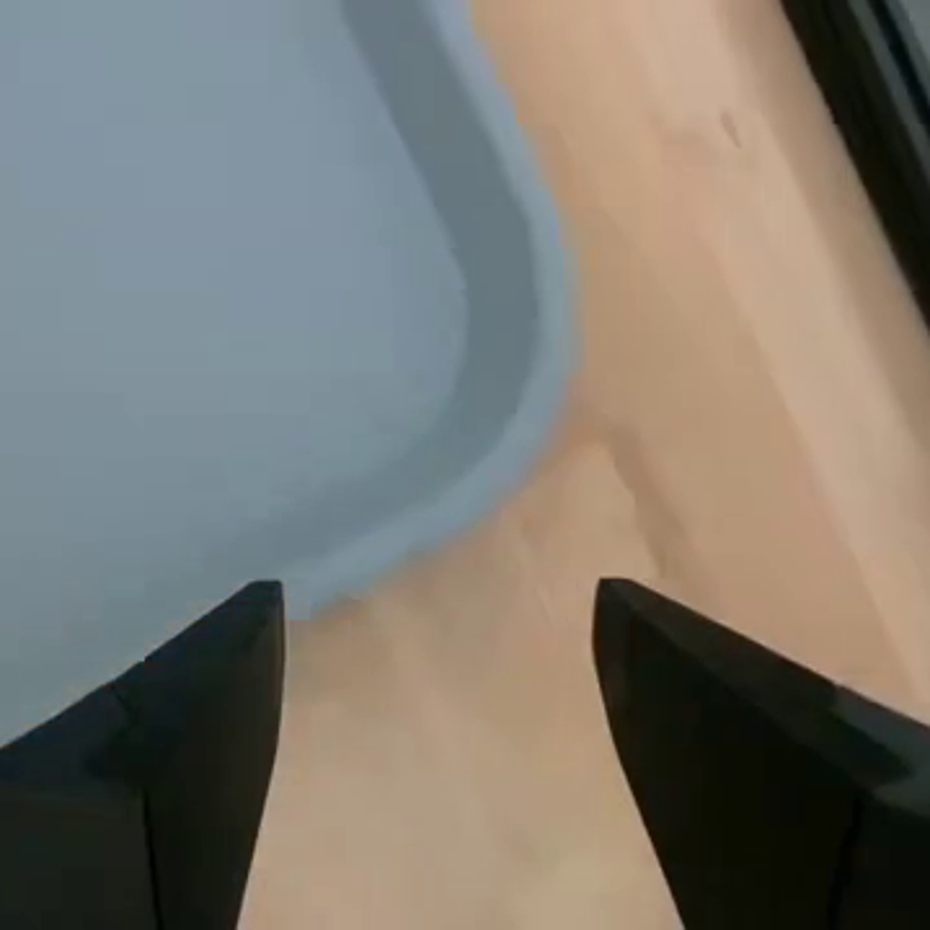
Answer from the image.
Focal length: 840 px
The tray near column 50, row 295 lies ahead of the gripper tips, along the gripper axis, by 9.9 cm.
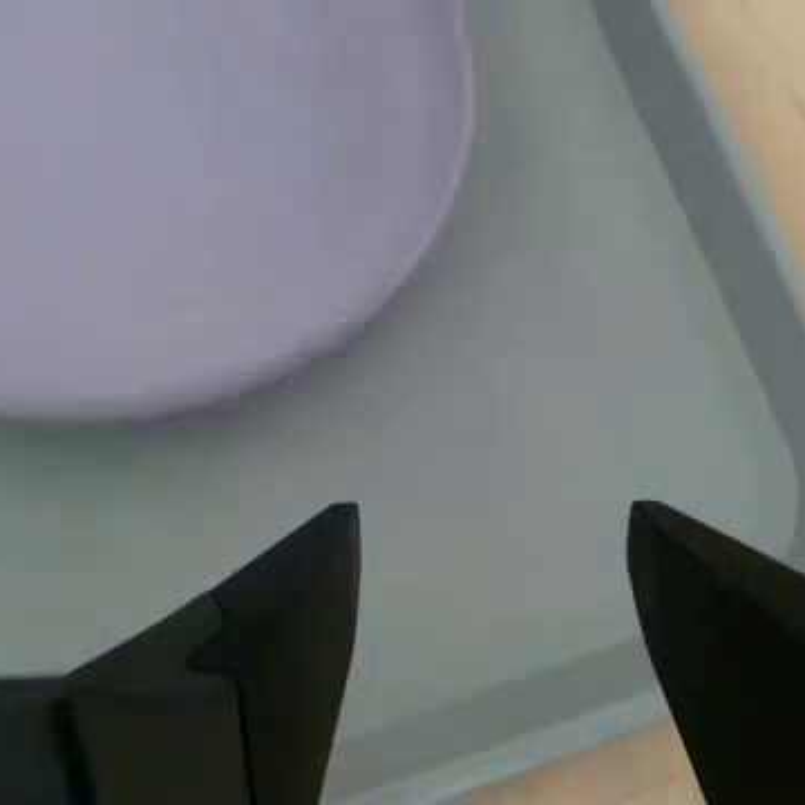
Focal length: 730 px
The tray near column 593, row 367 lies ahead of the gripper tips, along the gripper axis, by 15.3 cm.
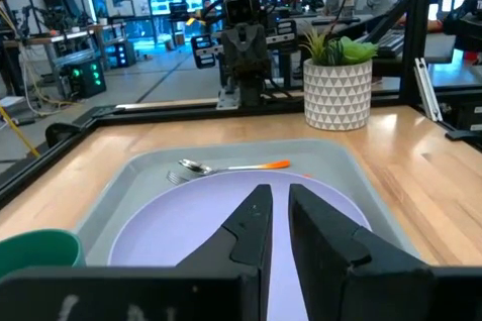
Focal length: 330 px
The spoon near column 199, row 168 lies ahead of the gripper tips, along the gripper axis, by 36.5 cm.
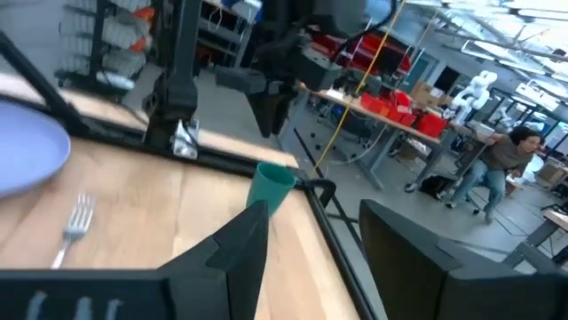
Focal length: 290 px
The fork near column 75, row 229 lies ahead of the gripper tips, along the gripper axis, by 22.7 cm.
